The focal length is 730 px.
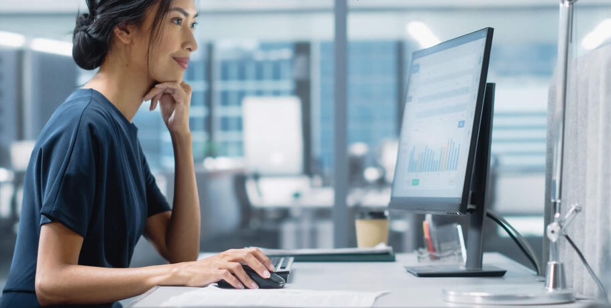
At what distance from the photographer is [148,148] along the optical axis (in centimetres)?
359

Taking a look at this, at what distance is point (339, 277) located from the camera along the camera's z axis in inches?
64.1

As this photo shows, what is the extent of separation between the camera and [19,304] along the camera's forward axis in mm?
1524

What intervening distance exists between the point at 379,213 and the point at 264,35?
5.52ft

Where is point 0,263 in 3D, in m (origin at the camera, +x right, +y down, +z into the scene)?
(-1.57, 0.56, 3.64)

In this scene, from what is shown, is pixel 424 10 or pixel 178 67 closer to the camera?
pixel 178 67

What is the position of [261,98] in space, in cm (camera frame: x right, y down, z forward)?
(-22, -28, 366)

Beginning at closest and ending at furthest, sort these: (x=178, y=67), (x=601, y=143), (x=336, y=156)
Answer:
(x=601, y=143) < (x=178, y=67) < (x=336, y=156)

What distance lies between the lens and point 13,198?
376 centimetres

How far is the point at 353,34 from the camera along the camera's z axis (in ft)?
11.8

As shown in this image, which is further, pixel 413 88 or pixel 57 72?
pixel 57 72

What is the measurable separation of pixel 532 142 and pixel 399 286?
2271mm

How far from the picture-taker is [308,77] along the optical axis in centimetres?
361

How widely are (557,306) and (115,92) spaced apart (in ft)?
3.54

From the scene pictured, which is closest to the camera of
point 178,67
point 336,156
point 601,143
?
point 601,143

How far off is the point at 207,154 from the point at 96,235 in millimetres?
2101

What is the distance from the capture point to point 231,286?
1366 mm

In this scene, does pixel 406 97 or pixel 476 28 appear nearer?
pixel 406 97

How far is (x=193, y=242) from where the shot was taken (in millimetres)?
2021

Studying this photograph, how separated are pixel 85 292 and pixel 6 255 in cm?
249

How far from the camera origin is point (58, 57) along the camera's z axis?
3665mm

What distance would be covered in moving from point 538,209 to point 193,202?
179 cm

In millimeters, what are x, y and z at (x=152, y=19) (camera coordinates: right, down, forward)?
(-364, -321, 1724)
